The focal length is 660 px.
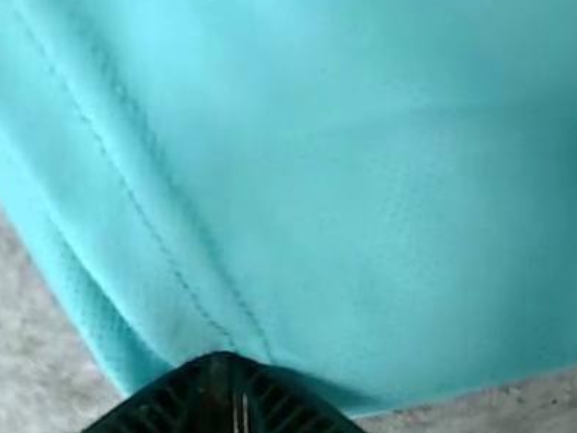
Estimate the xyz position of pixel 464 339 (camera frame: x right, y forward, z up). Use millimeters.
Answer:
(30, 114, -21)

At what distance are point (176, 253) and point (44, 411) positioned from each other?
0.046 metres

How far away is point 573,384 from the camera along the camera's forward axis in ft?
0.415

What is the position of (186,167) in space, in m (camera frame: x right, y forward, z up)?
(-0.016, 0.103, 0.008)

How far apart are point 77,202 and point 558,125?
74 mm

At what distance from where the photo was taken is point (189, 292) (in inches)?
4.31

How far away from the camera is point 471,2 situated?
0.097 m

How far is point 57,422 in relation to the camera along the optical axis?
0.124 metres

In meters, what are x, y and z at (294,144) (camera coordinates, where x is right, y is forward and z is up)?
(0.001, 0.103, 0.011)

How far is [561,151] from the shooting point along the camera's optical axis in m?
0.103

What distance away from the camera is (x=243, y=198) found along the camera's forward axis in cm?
10.4

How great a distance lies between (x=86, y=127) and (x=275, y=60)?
30 mm

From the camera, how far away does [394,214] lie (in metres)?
0.106

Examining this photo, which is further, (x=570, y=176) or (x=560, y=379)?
(x=560, y=379)

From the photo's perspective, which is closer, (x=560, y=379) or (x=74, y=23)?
(x=74, y=23)

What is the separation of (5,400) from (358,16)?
9.3 centimetres

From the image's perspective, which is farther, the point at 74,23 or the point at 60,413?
the point at 60,413

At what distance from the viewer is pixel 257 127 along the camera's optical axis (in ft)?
0.334

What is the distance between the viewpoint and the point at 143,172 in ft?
0.335

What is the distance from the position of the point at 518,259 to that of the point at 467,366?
0.021m
